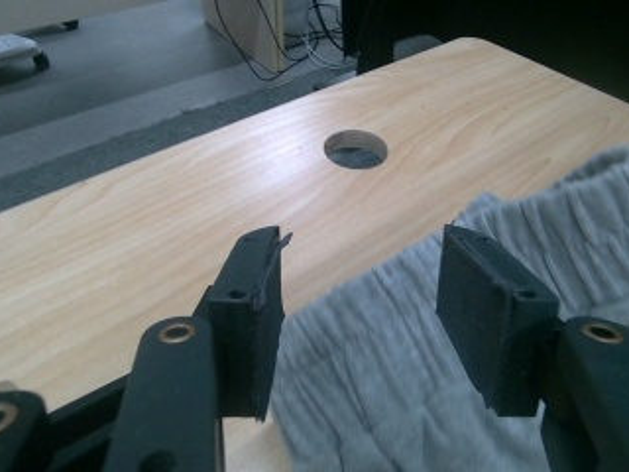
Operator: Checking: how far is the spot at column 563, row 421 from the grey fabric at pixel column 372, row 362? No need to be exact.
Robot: 11 centimetres.
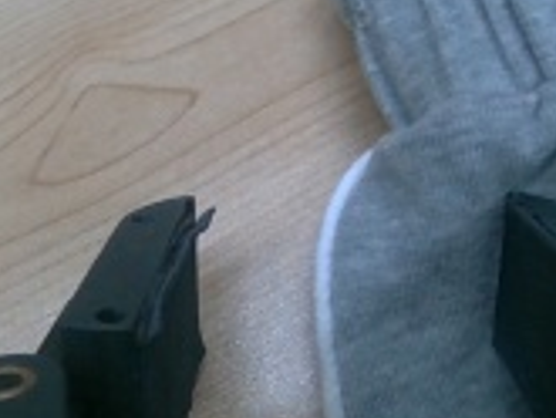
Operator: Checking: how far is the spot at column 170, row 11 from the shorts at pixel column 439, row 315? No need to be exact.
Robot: 8 centimetres.
